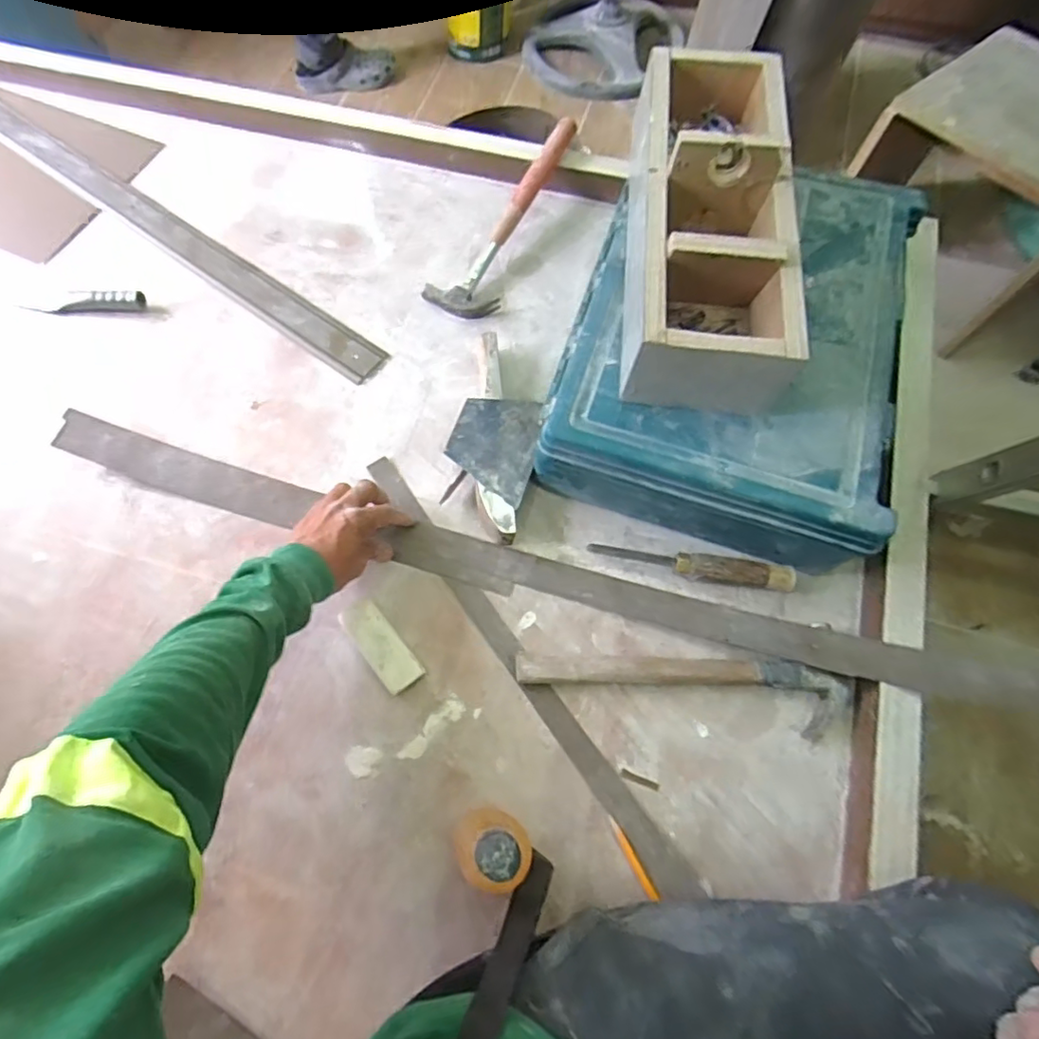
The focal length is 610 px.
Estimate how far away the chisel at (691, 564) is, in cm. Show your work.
Endpoints: (589, 551), (796, 579)
Physical span ≈ 22.3 cm
Apparent span = √((796 - 589)² + (579 - 551)²) = 209 px
Depth = focal length · physical span / apparent span = 610 · 22.3 / 209 = 65.1 cm
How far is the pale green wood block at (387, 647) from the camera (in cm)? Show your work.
Endpoints: (350, 605), (411, 686)
Physical span ≈ 10.4 cm
Apparent span = √((411 - 350)² + (686 - 605)²) = 101 px
Depth = focal length · physical span / apparent span = 610 · 10.4 / 101 = 62.8 cm
